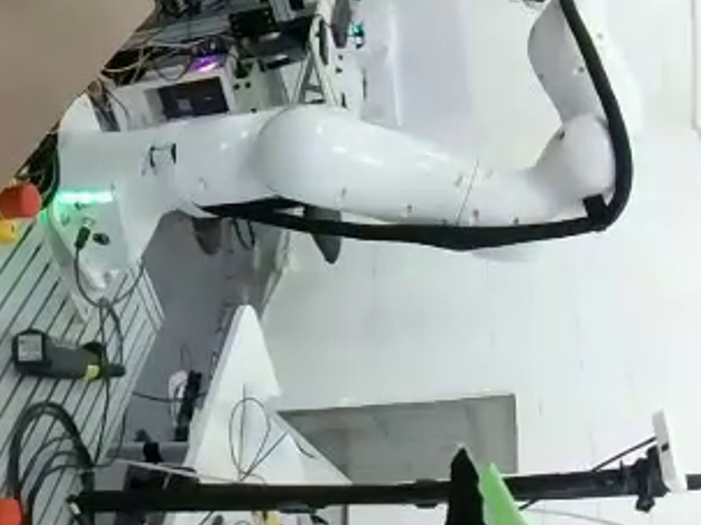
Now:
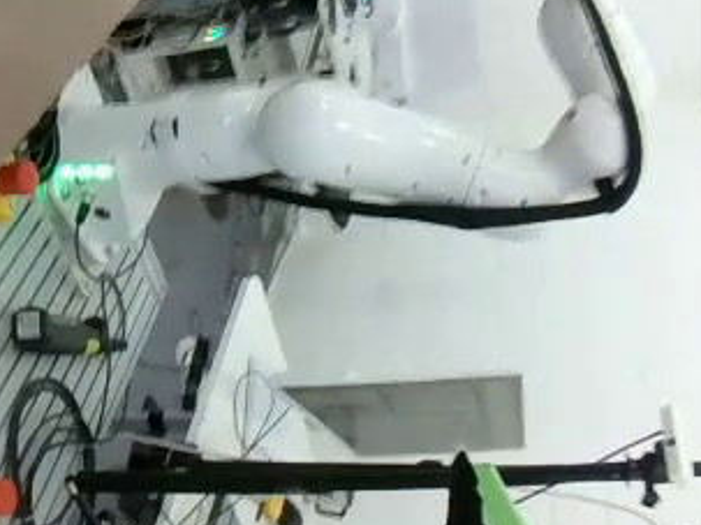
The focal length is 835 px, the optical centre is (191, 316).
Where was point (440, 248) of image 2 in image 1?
[431, 277]
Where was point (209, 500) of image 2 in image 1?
[207, 524]
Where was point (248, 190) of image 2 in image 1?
[244, 215]
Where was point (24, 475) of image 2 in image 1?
[25, 497]
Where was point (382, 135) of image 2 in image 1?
[378, 158]
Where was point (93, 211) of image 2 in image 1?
[92, 236]
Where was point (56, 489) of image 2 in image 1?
[57, 511]
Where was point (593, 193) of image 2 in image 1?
[582, 211]
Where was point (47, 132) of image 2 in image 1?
[48, 158]
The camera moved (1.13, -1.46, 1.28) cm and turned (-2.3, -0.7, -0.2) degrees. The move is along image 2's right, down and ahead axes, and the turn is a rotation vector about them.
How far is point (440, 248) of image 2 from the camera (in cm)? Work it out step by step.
Match in image 1: (431, 277)
Lens distortion: too large to triangulate
Depth by eye ≈ 381.9 cm
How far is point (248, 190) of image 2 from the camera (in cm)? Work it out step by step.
Match in image 1: (244, 215)
Lens distortion: small
Without the rotation = (244, 215) rotated by (2.3, 0.7, 0.2) degrees = (255, 181)
Disparity in y = 181 − 190 = -9 px, too small to triangulate
Depth by eye ≈ 104.7 cm
